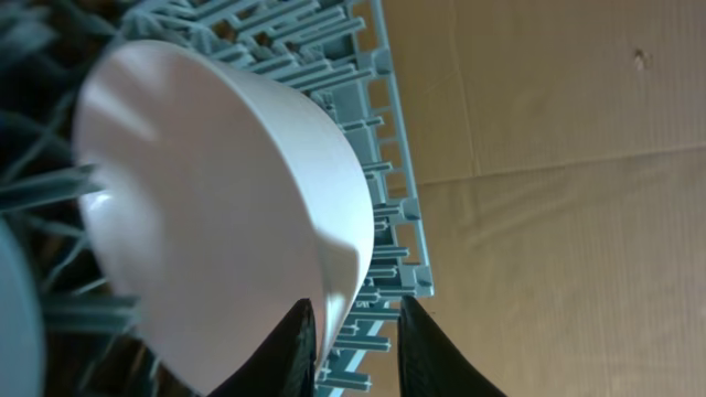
The point at (629, 332) is how far from the camera? (in meters) Leave out the unit. Answer: 0.481
Could you estimate how far the point at (694, 286) is from the camera? (in meters) Leave out the unit. Answer: 0.438
How far away from the viewer does the point at (556, 167) sit? (in meters) Leave out the unit. Answer: 0.471
What distance is the point at (682, 302) from the camera at? (in meters) Leave out the unit. Answer: 0.448
